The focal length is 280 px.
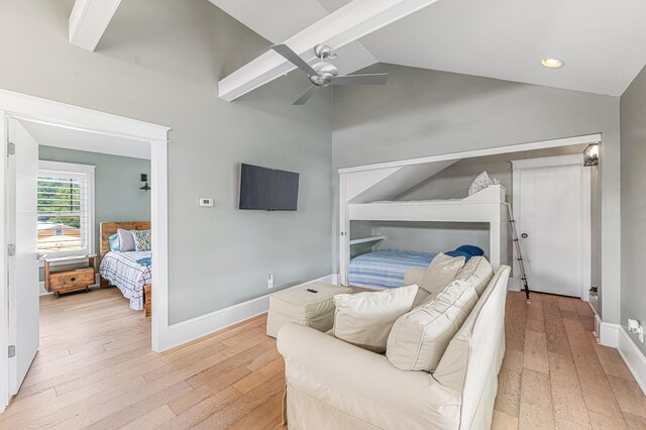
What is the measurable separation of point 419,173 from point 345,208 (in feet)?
4.45

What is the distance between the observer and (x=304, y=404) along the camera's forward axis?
1.51 m

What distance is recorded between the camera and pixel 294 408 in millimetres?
1579

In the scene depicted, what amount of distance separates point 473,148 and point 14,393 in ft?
15.9

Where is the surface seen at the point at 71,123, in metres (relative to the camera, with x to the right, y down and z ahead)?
(-1.94, -0.71, 2.16)

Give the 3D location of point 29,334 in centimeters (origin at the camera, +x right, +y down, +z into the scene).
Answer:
(-246, 100, 234)

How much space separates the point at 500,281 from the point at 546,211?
3188 millimetres

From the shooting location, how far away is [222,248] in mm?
3170

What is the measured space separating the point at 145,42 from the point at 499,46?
3.10 meters

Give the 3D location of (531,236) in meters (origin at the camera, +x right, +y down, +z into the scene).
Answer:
(3.31, 0.34, 4.43)

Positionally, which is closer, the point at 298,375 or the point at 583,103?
the point at 298,375

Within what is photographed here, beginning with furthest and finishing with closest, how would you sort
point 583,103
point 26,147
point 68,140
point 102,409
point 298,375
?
point 68,140 > point 583,103 > point 26,147 > point 102,409 > point 298,375

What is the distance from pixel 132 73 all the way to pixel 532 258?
5713 mm

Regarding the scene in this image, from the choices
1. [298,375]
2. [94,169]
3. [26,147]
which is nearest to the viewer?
[298,375]

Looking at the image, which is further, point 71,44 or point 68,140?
point 68,140

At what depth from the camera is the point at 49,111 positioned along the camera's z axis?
2.06 meters

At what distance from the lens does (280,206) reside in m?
3.71

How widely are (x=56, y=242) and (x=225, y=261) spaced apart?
3.50 meters

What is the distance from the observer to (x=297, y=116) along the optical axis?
4.13m

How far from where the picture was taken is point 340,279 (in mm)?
4836

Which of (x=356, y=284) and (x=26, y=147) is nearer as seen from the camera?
(x=26, y=147)

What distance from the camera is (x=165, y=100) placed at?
2.67 meters

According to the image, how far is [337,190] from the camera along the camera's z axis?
4.84 meters
